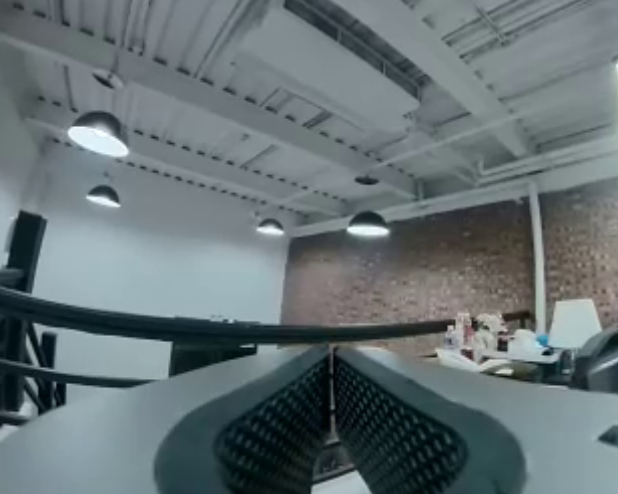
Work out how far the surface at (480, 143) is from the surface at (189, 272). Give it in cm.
549.4

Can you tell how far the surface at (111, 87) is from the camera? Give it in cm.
198.2

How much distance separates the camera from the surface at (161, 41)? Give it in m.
2.174

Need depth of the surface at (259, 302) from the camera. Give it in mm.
6876

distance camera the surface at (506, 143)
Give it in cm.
281.1

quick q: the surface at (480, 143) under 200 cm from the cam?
No

